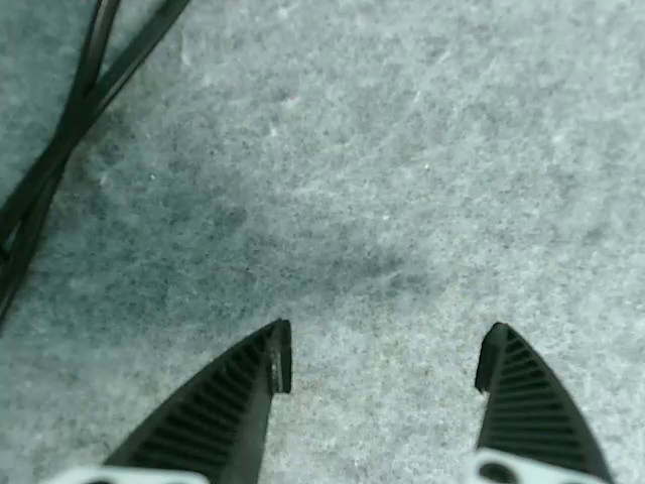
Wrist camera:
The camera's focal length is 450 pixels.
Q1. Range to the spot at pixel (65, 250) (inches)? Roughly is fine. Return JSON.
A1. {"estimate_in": 5}

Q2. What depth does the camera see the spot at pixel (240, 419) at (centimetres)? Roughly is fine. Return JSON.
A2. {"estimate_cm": 9}

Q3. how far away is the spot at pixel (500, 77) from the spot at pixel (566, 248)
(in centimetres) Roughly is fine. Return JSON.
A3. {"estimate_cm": 6}

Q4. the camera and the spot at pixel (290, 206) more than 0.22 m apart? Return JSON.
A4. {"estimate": false}

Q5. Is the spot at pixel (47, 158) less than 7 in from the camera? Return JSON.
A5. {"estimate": true}

